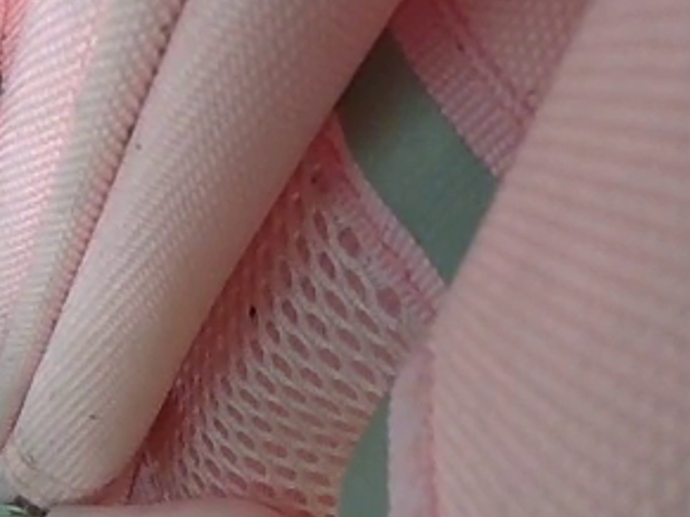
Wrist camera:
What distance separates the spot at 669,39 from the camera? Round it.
5 centimeters
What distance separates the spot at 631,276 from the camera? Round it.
5 centimeters
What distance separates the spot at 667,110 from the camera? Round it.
5 centimeters
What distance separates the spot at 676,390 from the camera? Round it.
5 centimeters
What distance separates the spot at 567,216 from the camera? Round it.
5 centimeters
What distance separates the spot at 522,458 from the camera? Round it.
5 centimeters
